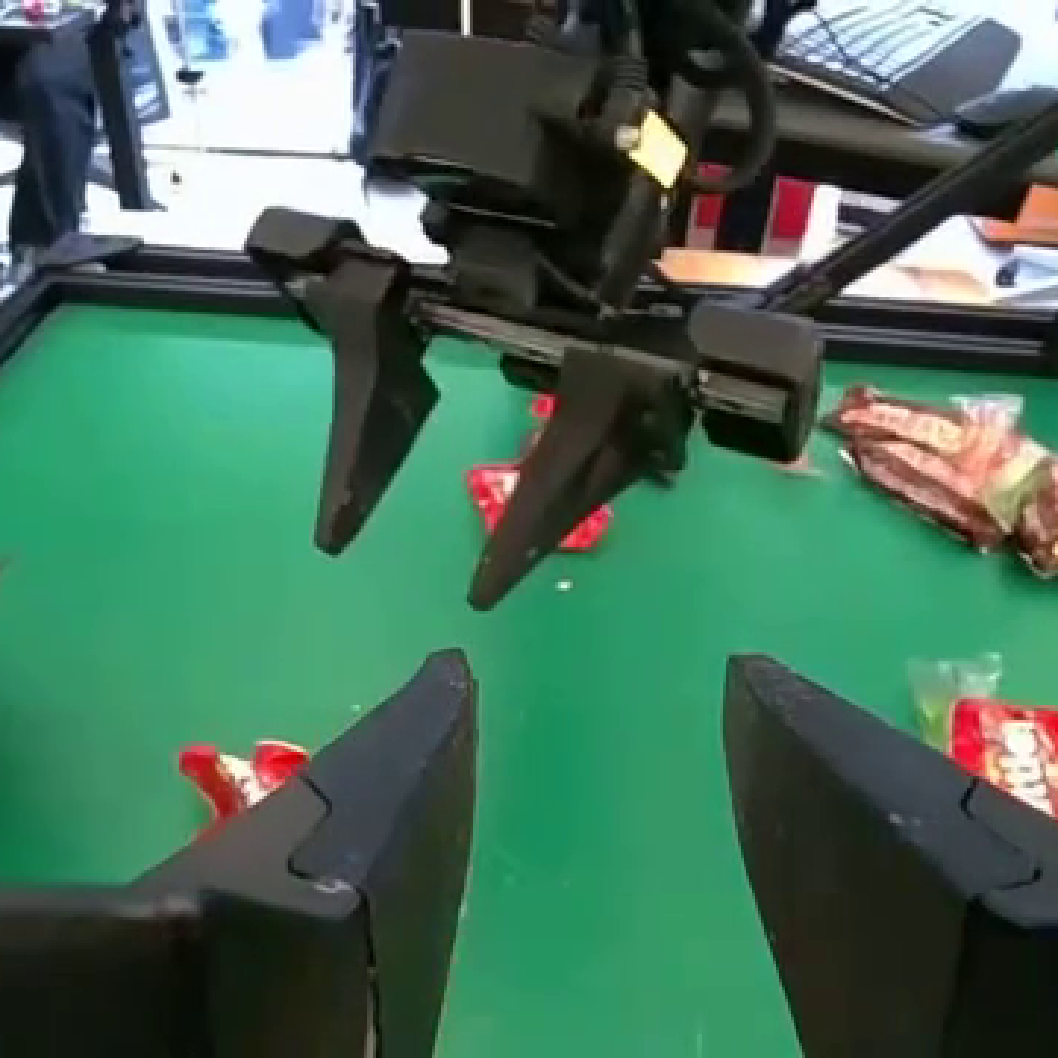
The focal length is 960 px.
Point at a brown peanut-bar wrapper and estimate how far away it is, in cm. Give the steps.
Position in the image: (906, 471)
Edge pixels: (860, 441), (1004, 531)
Apparent size = sqrt((1004 - 860)^2 + (531 - 441)^2) = 170 px
Real size ≈ 9.4 cm
Depth = focal length * real size / apparent size = 960 * 9.4 / 170 = 53.1 cm
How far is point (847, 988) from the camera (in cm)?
7.4
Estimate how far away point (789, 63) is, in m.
0.890
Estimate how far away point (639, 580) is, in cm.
47.8
